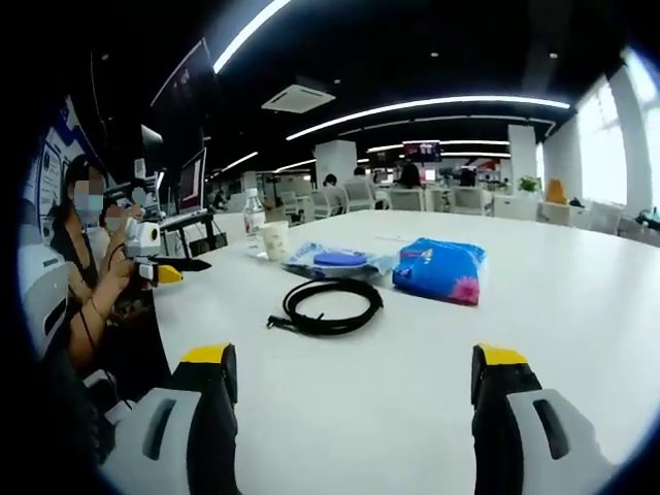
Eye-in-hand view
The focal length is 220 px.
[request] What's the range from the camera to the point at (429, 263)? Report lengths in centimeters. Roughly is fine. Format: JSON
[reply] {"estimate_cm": 30}
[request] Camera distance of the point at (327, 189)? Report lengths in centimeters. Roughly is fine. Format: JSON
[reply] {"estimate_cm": 357}
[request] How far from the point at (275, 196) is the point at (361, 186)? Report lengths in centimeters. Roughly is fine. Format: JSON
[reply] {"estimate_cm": 281}
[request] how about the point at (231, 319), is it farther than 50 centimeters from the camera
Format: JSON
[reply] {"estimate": false}
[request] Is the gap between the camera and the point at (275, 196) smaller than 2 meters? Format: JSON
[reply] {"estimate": false}
